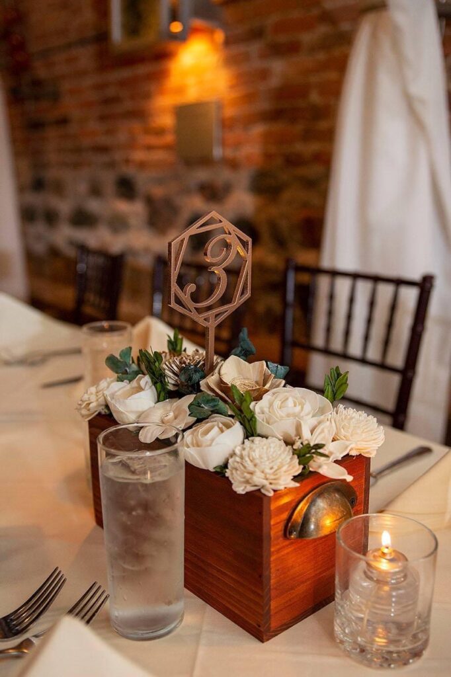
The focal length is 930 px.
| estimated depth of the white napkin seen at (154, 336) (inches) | 53.5 |
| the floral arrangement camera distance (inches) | 31.0 |
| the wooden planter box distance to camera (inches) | 29.6 |
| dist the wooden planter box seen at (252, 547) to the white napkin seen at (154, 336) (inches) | 25.4 |
